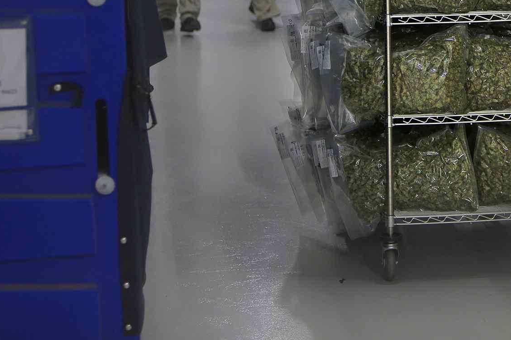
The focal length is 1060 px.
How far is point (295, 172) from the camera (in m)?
4.117
